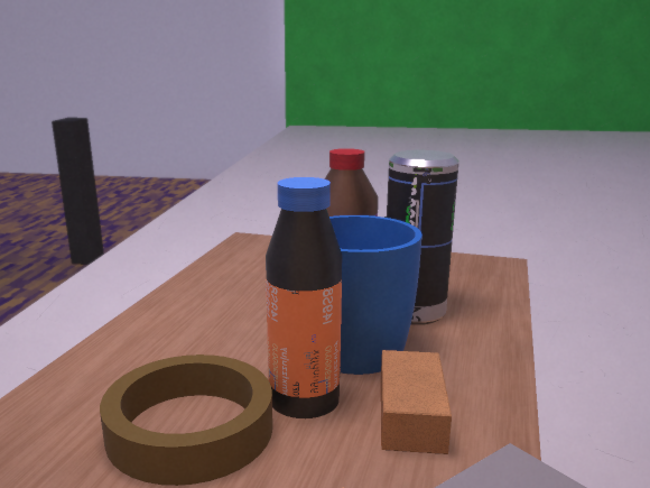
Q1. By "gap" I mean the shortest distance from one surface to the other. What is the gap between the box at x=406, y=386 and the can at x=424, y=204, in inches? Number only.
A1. 3.6

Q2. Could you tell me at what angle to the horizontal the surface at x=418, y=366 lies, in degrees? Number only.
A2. 0

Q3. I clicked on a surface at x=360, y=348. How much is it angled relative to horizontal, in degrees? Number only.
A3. 81

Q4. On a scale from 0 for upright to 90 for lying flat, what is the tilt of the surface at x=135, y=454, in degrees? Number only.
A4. 0

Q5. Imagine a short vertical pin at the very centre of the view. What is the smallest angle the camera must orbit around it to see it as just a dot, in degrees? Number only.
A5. 72

